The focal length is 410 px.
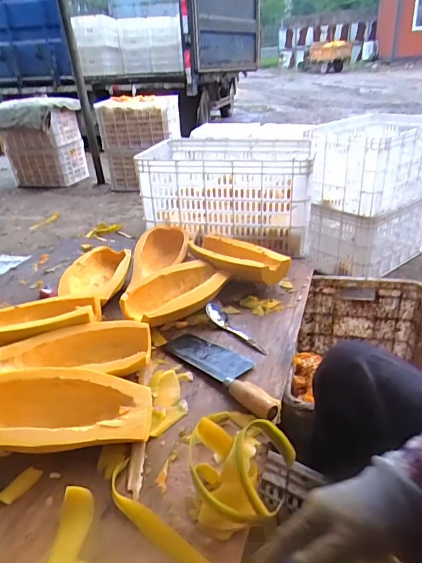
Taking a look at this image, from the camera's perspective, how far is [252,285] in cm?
94.0

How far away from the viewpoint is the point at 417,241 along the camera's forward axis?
1.843 m

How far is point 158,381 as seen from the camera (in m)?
0.701

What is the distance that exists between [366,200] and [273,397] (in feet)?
3.501

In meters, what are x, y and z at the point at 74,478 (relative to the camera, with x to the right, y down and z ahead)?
(-0.180, 0.261, 0.547)

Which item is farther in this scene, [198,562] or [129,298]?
[129,298]

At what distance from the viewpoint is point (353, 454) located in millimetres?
497

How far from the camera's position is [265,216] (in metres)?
1.210

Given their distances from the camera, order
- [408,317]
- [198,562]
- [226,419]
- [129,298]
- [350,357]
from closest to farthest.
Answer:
[198,562] < [350,357] < [226,419] < [129,298] < [408,317]

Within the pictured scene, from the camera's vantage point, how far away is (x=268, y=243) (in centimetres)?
124.4

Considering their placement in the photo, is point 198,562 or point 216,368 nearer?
point 198,562

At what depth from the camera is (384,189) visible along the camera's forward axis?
1481 mm

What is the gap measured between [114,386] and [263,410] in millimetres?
223

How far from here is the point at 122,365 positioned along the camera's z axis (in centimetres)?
66.6

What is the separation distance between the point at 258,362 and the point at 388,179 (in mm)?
1044

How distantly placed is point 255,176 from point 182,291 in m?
0.441

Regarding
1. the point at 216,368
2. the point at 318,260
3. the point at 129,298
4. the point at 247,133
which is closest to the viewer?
the point at 216,368

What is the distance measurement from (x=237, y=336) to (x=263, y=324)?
2.51 inches

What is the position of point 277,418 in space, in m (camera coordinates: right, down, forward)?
(0.099, 0.203, 0.612)

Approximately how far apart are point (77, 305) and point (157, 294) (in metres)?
0.163

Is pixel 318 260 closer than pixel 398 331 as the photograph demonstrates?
No

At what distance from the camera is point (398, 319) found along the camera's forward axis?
3.928ft

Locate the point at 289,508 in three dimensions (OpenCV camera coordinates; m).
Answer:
(0.129, 0.376, 0.686)
